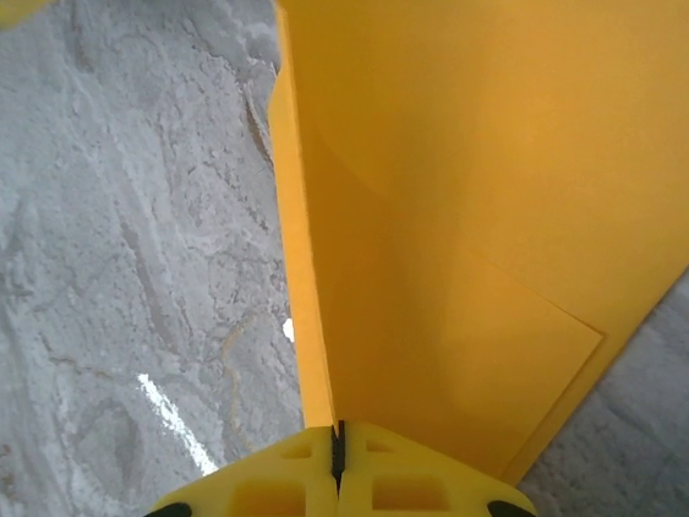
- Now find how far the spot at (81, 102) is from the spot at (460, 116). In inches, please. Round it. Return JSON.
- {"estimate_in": 6}
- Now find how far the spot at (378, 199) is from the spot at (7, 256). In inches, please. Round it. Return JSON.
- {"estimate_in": 7}
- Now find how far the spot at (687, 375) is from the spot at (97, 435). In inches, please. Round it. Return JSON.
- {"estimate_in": 6}
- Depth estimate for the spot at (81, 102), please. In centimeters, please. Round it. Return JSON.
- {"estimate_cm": 17}
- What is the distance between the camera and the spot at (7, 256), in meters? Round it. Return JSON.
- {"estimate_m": 0.19}
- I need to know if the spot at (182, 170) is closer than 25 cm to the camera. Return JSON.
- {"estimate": true}
